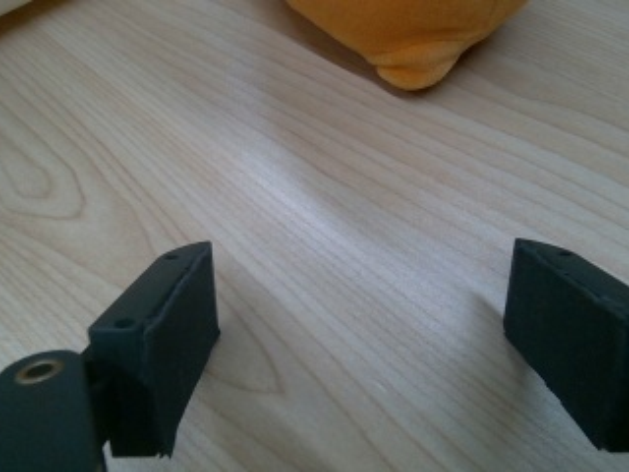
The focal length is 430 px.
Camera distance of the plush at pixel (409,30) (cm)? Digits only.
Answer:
12.3
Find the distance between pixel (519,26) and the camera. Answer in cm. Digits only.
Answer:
16.3
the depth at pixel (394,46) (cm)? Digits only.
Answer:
12.9
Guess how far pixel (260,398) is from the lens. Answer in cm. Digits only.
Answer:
9.7
